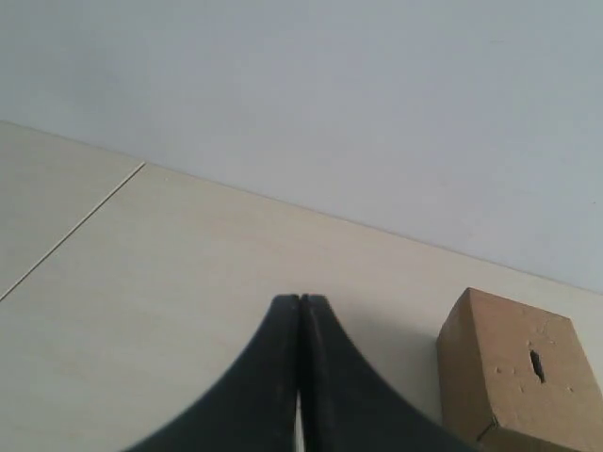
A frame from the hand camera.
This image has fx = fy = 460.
<question>Guess how far the surface at <546, 155> is from the lens.</question>
<answer>72.8 centimetres</answer>
<question>Please tell me the depth of the surface at <251, 371> as seen from the camera.</question>
<answer>7.9 centimetres</answer>
<question>How far does the camera sit from the surface at <420, 138>?</question>
<answer>74.7 centimetres</answer>
<question>How far off is the surface at <164, 391> from whoever took this picture?</question>
<answer>50.0 centimetres</answer>
<question>Is the surface at <71, 260> nearer to the camera than the surface at <212, 202>, or the other way round?</question>
<answer>the surface at <71, 260></answer>
<question>Tell me the distance from the viewpoint to the surface at <105, 288>.</question>
<answer>60.0 centimetres</answer>
